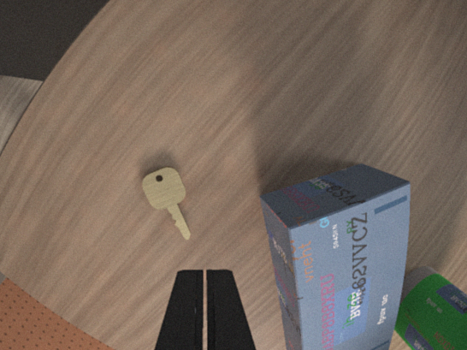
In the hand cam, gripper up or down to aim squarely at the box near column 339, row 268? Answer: down
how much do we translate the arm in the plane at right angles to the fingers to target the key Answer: 2.0 centimetres left, 0.1 centimetres up
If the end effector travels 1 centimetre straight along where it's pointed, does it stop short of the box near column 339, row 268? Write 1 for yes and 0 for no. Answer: 1
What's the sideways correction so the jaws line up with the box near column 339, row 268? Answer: 6.8 centimetres right
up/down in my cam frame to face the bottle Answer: down
